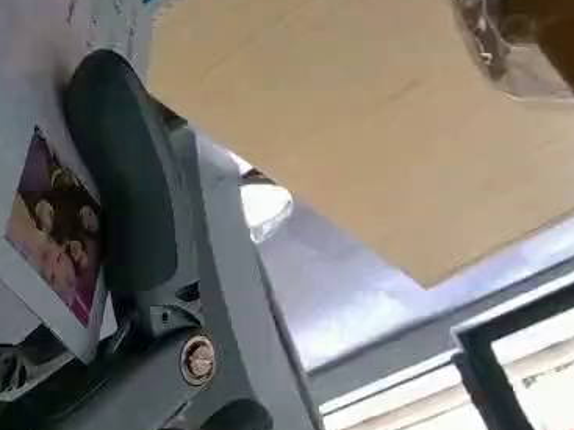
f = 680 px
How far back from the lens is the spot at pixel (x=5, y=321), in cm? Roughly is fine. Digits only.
197
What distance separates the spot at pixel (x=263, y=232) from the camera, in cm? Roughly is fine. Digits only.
205
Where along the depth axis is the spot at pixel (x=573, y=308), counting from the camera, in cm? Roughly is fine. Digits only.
331
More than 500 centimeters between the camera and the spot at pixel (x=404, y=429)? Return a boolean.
False
